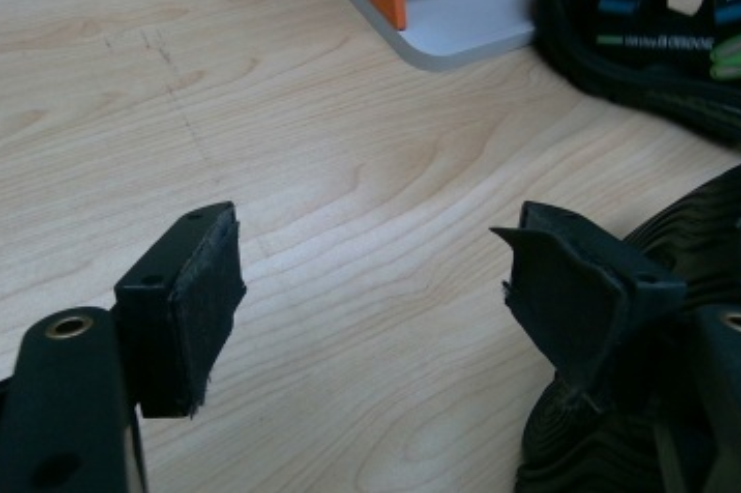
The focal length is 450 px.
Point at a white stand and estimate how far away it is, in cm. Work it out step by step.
Pixel: (458, 27)
Edges: (379, 34), (530, 34)
Size in the image = 530 - 379 = 151 px
True size ~ 10.6 cm
Depth = focal length * true size / size in the image = 450 * 10.6 / 151 = 31.6 cm
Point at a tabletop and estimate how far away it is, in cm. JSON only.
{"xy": [166, 129], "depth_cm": 23.3}
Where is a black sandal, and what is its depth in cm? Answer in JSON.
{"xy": [727, 222], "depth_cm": 15.8}
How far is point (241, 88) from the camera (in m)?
0.255
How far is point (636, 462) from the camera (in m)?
0.113
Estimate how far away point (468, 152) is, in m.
0.255
